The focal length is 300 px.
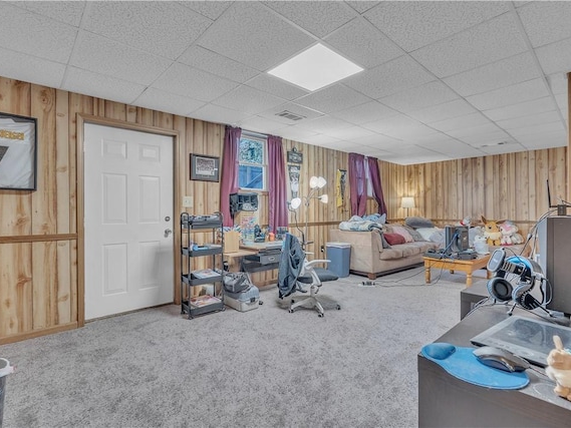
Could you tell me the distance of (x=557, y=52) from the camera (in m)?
2.40

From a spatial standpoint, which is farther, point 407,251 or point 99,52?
point 407,251

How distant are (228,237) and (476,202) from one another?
6.20 m

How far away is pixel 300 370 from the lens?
2.19 meters

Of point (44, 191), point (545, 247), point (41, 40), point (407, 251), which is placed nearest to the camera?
point (545, 247)

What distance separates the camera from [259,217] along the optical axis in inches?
185

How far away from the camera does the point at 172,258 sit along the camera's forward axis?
3.73 m

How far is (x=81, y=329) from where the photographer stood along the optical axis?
2.93 meters

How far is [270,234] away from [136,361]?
2515mm

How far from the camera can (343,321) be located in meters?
3.16

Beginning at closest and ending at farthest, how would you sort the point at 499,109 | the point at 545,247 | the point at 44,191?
the point at 545,247
the point at 44,191
the point at 499,109

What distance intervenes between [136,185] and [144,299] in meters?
1.35

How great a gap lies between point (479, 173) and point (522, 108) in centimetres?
380

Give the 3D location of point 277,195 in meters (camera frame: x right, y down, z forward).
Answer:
(-0.13, -0.29, 4.78)

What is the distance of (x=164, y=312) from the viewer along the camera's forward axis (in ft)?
11.2

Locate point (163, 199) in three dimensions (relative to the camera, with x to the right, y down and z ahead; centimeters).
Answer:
(-152, -17, 366)

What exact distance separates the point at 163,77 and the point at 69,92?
109 cm

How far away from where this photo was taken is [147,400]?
1.84 m

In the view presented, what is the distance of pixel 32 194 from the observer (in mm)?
2737

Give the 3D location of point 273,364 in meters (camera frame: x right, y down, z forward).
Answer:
(-0.09, 1.14, 2.27)

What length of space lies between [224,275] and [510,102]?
3.84m

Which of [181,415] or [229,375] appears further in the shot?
[229,375]

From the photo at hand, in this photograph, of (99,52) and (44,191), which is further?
(44,191)
